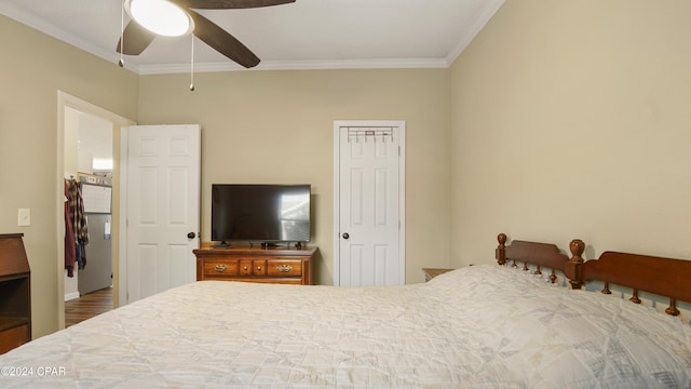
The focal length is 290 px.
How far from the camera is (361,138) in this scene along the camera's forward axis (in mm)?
3109

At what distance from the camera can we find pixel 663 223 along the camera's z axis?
100 cm

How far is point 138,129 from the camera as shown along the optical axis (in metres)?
3.11

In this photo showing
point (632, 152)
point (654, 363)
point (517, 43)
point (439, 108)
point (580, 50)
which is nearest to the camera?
point (654, 363)

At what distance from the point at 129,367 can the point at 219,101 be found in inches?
115

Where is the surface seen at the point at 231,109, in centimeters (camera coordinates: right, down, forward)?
(-126, -94, 318)

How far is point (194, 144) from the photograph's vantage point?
307 centimetres

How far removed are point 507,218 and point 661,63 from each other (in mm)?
1149

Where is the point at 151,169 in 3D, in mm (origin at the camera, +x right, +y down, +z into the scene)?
(-2090, -274, 3105)

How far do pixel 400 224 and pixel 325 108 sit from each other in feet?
4.87

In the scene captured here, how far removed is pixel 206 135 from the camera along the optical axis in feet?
10.5

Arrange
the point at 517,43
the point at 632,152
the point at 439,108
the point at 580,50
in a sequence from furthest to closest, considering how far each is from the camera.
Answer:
the point at 439,108 > the point at 517,43 > the point at 580,50 > the point at 632,152

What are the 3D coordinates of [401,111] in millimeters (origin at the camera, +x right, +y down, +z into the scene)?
(598, -888, 3094)

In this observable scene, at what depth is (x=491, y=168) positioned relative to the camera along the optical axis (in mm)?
2180

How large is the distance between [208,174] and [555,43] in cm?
315

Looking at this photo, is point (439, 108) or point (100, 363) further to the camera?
point (439, 108)

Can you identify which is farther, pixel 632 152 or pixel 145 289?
pixel 145 289

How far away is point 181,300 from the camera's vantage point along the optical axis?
144 centimetres

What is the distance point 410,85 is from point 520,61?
1.37 metres

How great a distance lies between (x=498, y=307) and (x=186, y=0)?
2.10 metres

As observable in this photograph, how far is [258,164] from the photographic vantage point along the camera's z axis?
10.3 ft

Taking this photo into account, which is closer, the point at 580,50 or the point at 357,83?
the point at 580,50

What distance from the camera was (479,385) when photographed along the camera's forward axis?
76cm
